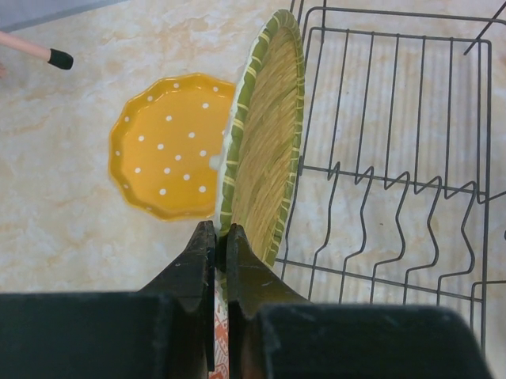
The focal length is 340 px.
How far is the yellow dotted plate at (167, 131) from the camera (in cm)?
44.6
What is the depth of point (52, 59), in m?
0.389
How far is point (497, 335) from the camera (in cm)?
33.5
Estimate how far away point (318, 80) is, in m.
0.444
